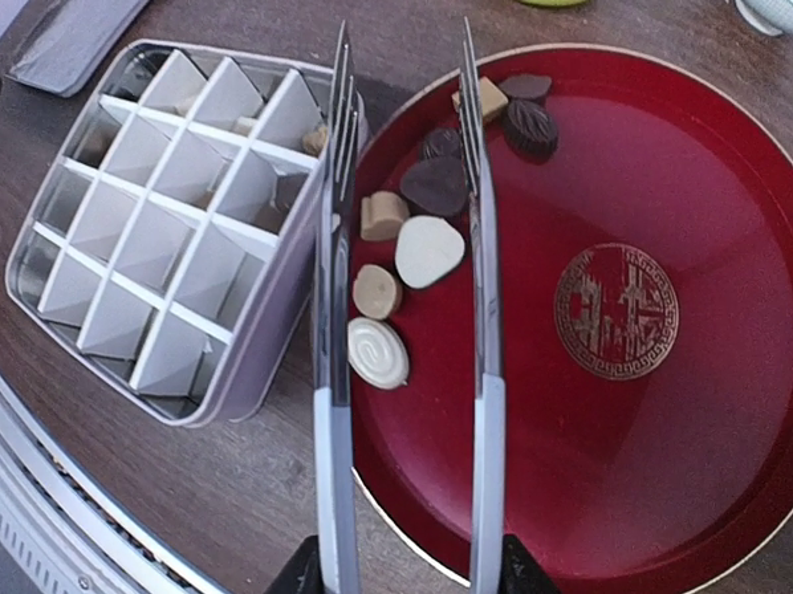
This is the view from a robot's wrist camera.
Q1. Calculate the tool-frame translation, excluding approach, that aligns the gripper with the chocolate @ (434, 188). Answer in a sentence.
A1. Move 0.5 inches right and 2.3 inches up to align with the chocolate @ (434, 188).

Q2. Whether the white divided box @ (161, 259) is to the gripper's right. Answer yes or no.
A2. no

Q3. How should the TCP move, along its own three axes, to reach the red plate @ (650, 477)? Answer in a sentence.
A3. It's 4.9 inches right, 2.7 inches down and 3.3 inches forward in the gripper's frame.

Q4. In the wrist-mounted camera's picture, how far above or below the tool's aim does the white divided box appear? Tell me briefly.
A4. 0.9 inches up relative to the gripper axis.

